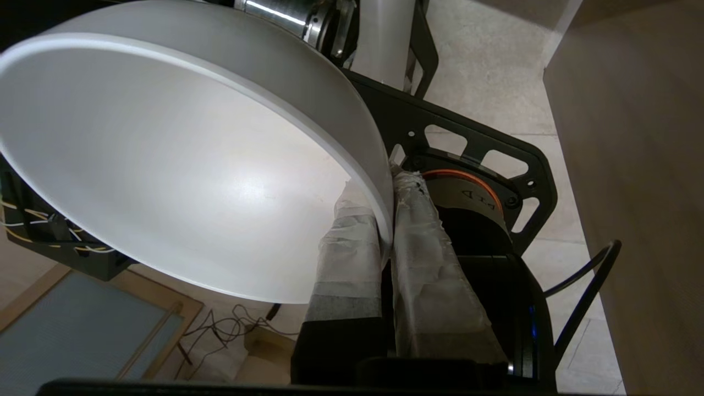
Could you figure out which of the point at (281, 330) and the point at (318, 21) is farther away? Answer: the point at (281, 330)
closer to camera: the point at (315, 19) or the point at (55, 328)? Answer: the point at (315, 19)
Depth estimate for the point at (616, 82), please. Answer: roughly 17.0 in
Which is nearer in depth, the point at (668, 159) or the point at (416, 29)? Answer: the point at (668, 159)
How much is the distance from the point at (55, 328) to the point at (668, 159)? Answer: roughly 78.9 in
